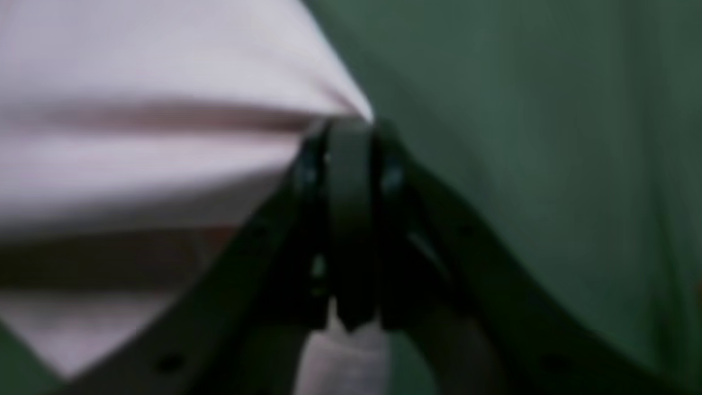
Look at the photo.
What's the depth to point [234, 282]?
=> Roughly 74 millimetres
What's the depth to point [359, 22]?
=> Roughly 177 millimetres
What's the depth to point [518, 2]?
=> Roughly 172 millimetres
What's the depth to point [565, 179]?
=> Roughly 165 millimetres
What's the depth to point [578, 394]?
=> Roughly 52 millimetres
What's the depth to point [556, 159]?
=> Roughly 166 millimetres
